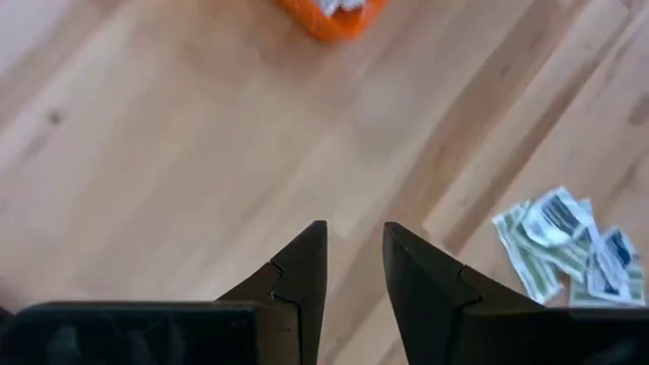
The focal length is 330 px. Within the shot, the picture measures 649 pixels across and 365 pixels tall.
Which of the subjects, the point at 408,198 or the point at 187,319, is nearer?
the point at 187,319

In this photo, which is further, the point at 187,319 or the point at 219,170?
the point at 219,170

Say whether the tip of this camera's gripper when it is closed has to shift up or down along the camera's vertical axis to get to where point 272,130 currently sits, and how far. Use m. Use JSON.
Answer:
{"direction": "up", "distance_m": 0.060}

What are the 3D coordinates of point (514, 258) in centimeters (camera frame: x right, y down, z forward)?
(16.4, 6.3, 28.4)

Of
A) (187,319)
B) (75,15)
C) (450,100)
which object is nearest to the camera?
(187,319)

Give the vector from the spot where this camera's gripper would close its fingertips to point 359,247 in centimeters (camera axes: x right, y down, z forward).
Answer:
(1.6, 3.0, 14.9)

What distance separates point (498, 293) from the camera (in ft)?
0.203

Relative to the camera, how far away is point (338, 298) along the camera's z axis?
257mm

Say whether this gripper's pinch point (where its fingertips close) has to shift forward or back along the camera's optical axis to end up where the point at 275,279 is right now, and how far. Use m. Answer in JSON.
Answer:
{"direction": "back", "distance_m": 0.042}

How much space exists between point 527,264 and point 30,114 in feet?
1.289

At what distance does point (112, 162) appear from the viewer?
223 mm

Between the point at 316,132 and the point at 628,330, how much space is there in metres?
0.224

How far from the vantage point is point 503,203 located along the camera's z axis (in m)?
0.282

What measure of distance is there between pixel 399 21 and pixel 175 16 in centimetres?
16.5

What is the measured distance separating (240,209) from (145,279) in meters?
0.082

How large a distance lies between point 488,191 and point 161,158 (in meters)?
0.259

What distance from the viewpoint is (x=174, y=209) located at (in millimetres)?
232

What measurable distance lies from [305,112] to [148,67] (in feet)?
0.368

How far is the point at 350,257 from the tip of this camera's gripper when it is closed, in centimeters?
15.3

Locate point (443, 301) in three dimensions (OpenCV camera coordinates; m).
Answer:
(0.023, 0.022, 0.063)

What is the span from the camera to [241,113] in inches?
9.36

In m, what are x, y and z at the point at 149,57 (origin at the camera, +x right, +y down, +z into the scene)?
(-0.122, -0.088, 0.224)

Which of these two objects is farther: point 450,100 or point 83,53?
point 450,100

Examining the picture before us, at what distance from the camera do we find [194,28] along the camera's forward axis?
22.9 centimetres

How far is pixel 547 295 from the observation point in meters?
0.286

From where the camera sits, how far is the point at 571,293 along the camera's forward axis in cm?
29.5

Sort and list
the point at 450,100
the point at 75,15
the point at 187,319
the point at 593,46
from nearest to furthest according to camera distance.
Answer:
the point at 187,319
the point at 75,15
the point at 450,100
the point at 593,46
